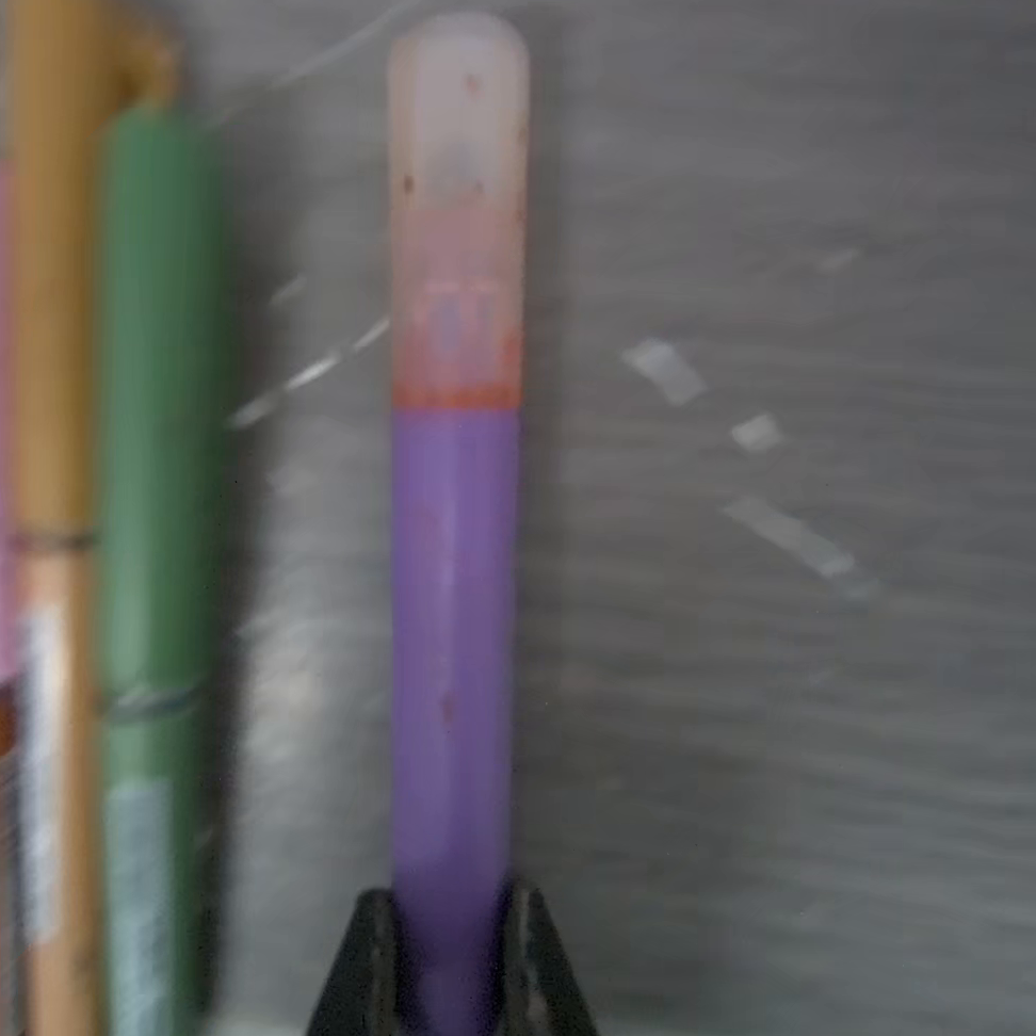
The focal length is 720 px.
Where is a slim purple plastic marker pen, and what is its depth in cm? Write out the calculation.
Location: (447, 994)
Edge pixels: (392, 580), (513, 580)
Apparent size = 513 - 392 = 121 px
Actual size ≈ 1.4 cm
Distance from the camera = focal length · actual size / apparent size = 720 · 1.4 / 121 = 8.3 cm
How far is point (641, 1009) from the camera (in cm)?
10.2
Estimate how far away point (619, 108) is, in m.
0.083
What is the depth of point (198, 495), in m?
0.082
